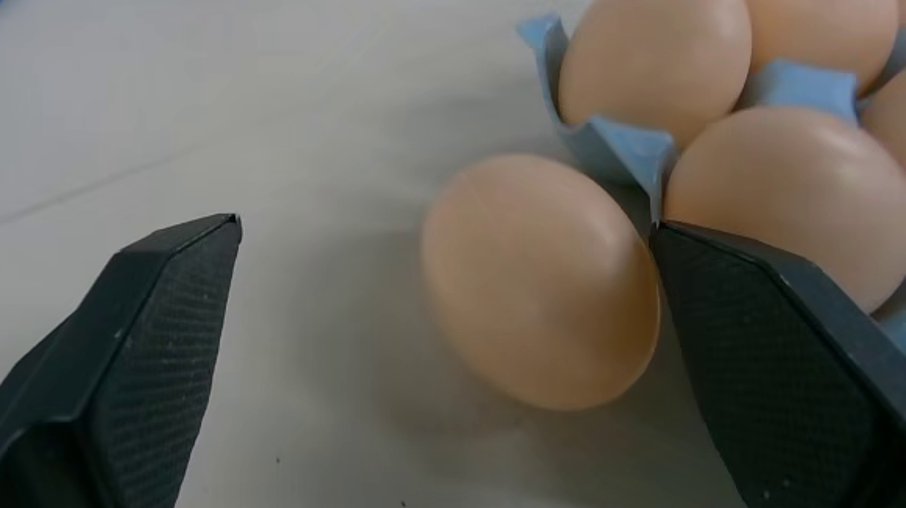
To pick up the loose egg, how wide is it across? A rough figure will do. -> 5 centimeters.
